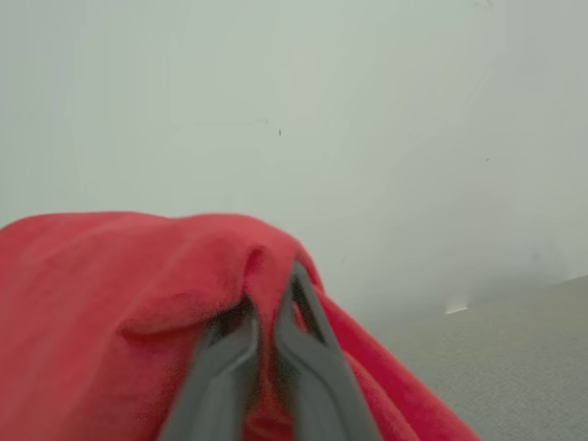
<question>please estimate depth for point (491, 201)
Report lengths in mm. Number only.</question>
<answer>1130</answer>
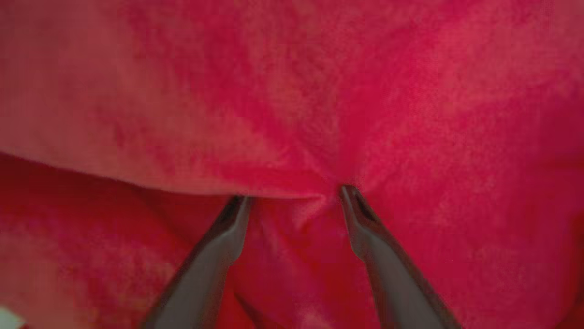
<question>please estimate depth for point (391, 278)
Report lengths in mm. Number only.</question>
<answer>64</answer>
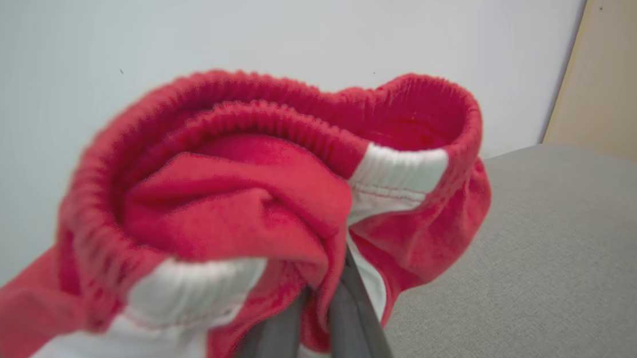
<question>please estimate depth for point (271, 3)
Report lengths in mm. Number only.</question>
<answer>558</answer>
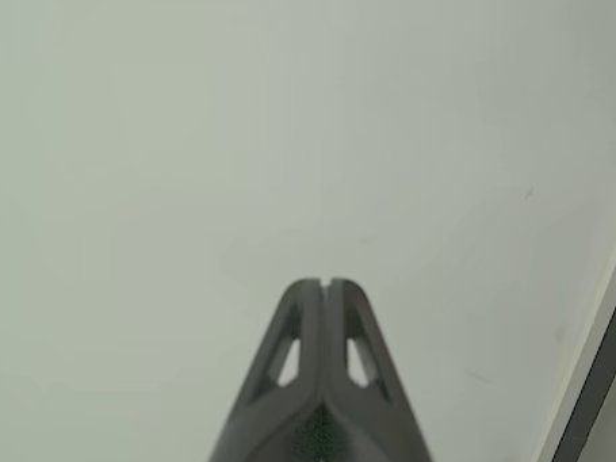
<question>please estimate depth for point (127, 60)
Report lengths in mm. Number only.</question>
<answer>655</answer>
